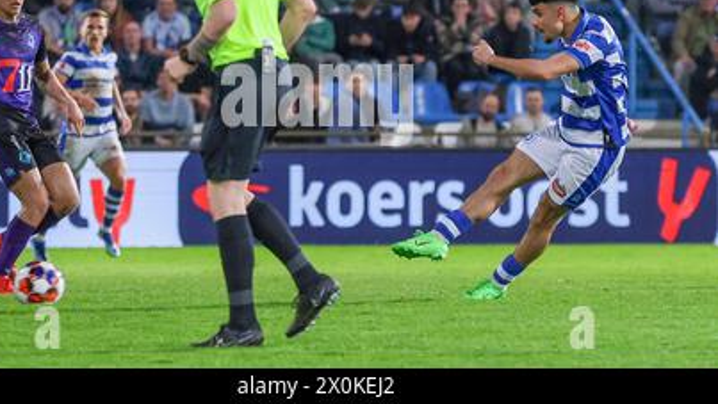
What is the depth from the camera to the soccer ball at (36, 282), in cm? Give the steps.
Edge pixels: (14, 282), (65, 282)
Physical size parallel to the image plane ≈ 30.6 cm
Apparent size = 65 - 14 = 51 px
Focal length ≈ 2130 px
Distance from the camera = focal length · physical size / apparent size = 2130 · 30.6 / 51 = 1278.0 cm
